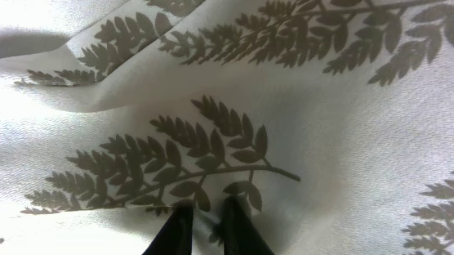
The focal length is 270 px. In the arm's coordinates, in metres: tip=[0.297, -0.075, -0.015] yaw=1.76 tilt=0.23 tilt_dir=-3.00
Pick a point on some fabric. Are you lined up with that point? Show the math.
Fabric: pixel (269, 91)
Where the gripper would land: (207, 222)
Gap right in the image ≈ 0.019 m
Gap up in the image ≈ 0.046 m
Image right, in the arm's axes = (cos(yaw), sin(yaw)) = (cos(1.76), sin(1.76)) = (-0.188, 0.982)
Image up, in the arm's axes = (-sin(yaw), cos(yaw)) = (-0.982, -0.188)
Move = gap right × image right + gap up × image up = 0.019 × (-0.188, 0.982) + 0.046 × (-0.982, -0.188) = (-0.049, 0.010) m
Target = tip + move = (0.297, -0.075) + (-0.049, 0.010) = (0.248, -0.065) m
Distance to move = √((-0.049)² + 0.010²) = 0.050 m
Lined up (within 0.02 m)? 0.050 ≥ 0.02, so no
